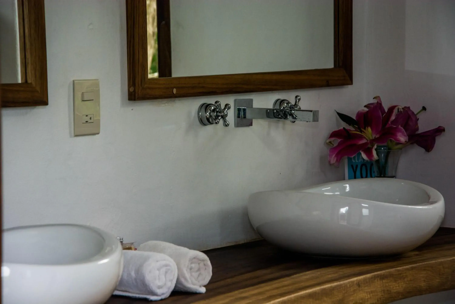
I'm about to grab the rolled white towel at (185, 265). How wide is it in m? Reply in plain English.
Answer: Around 0.09 meters across.
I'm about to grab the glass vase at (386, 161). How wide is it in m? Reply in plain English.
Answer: Around 0.06 meters across.
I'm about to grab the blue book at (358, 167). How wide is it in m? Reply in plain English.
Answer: Around 0.08 meters across.
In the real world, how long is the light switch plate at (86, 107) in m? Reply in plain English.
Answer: About 0.12 meters, I think.
